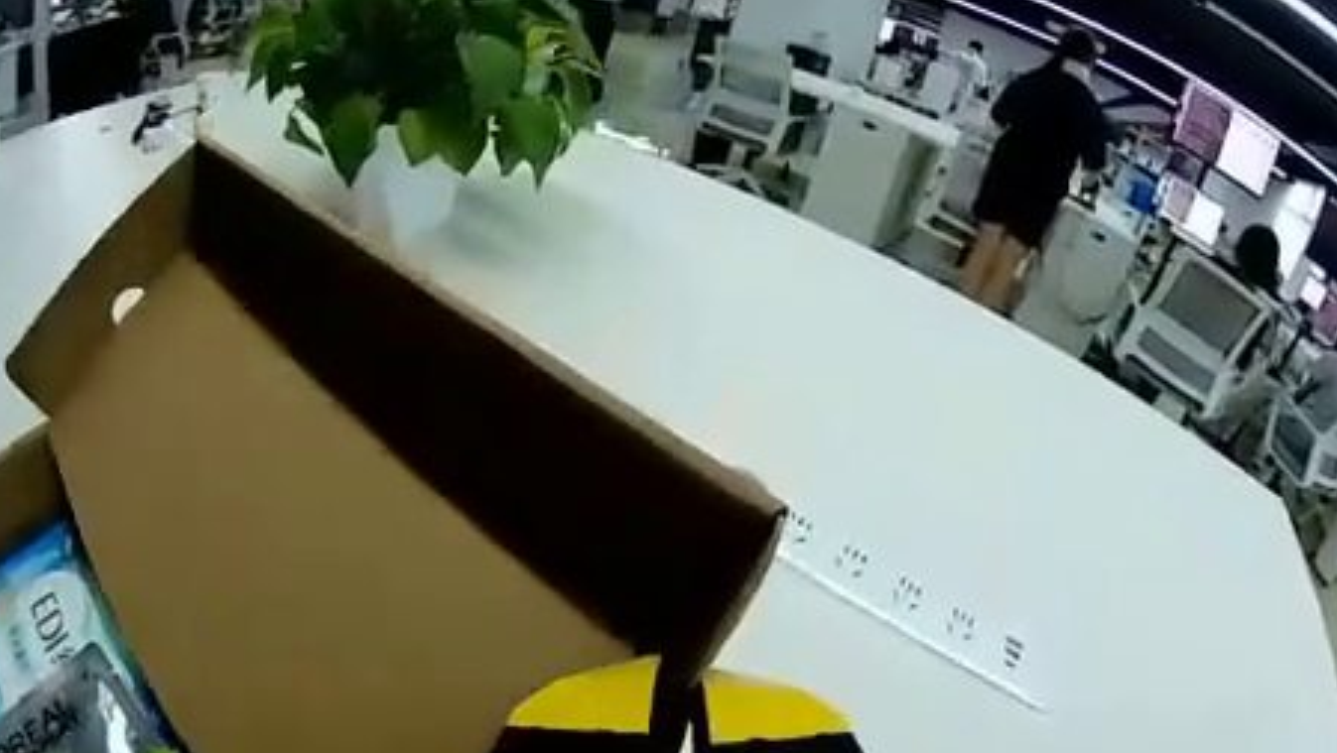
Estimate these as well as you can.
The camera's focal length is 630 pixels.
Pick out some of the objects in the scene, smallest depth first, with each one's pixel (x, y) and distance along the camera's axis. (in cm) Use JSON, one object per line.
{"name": "white power strip", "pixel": [894, 593], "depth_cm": 35.7}
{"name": "office chair", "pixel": [1189, 334], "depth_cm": 173.0}
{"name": "computer monitor", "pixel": [1198, 218], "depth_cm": 214.5}
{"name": "white desk", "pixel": [870, 171], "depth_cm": 273.9}
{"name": "office chair", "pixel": [748, 99], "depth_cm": 299.1}

